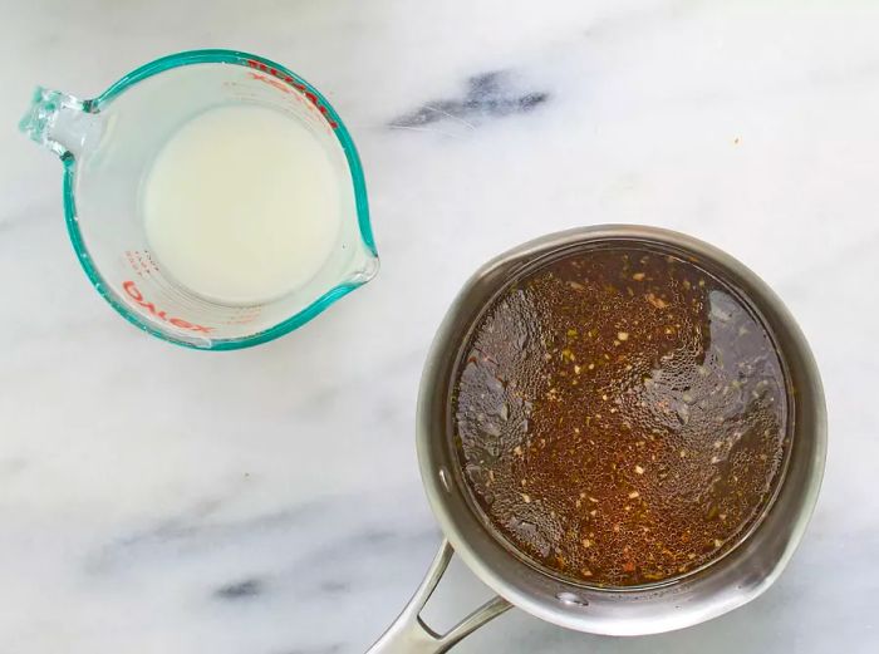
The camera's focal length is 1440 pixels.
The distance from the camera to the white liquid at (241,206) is 61.5 cm.
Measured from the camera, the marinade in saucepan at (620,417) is 58.4 cm away.
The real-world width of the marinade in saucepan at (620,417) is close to 13.7 cm.
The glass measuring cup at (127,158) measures 12.3 cm across.
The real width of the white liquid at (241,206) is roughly 8.6 cm.
